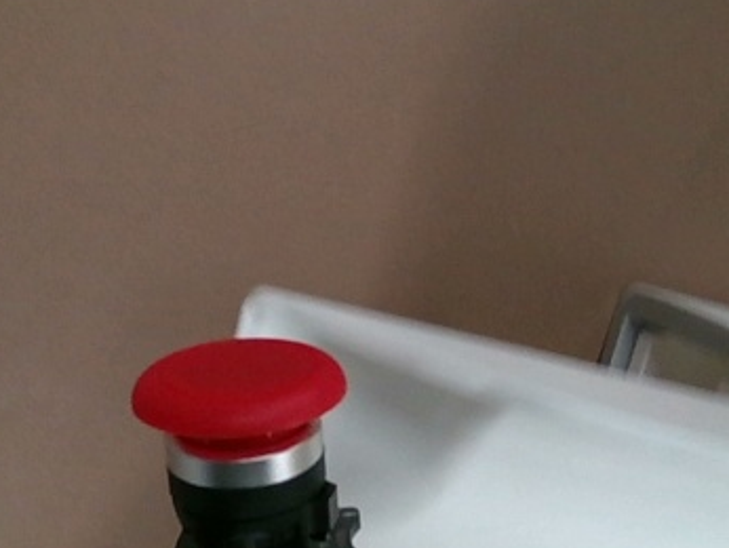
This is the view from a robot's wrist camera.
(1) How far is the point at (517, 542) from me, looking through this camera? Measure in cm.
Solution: 29.3
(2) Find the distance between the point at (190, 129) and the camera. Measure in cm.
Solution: 33.1
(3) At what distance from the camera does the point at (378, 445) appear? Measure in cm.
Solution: 27.4
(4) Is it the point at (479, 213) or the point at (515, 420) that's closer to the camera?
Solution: point at (515, 420)
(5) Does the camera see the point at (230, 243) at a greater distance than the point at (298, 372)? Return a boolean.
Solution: true
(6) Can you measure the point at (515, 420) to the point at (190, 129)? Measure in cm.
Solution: 17.1
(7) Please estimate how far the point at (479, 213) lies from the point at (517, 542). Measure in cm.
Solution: 13.5
